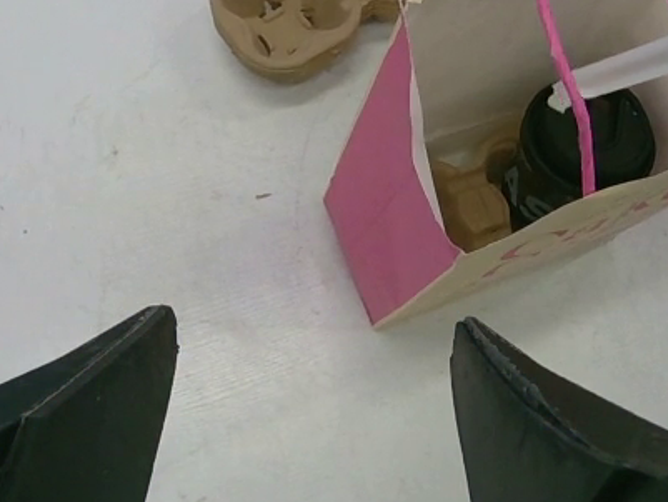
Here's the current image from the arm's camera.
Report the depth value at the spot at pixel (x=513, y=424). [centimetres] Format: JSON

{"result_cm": 9.6}

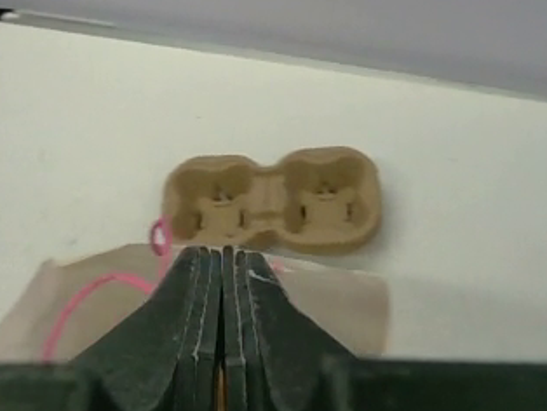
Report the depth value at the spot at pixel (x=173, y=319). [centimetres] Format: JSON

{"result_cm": 10.7}

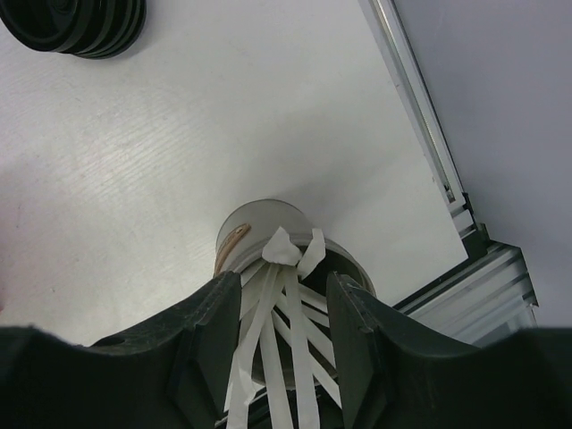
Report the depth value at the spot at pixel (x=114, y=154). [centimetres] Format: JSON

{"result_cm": 32.6}

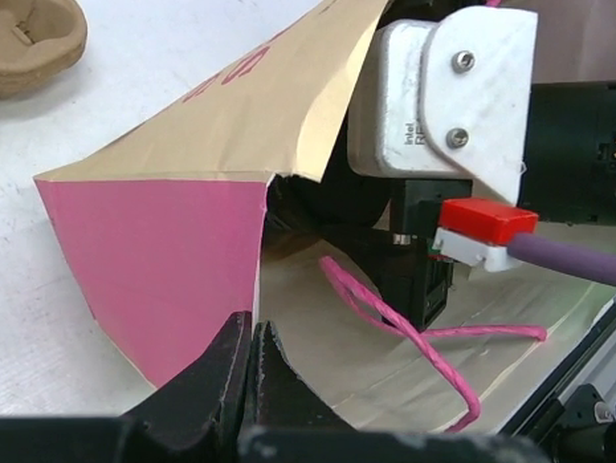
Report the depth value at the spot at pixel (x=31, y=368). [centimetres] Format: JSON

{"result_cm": 33.5}

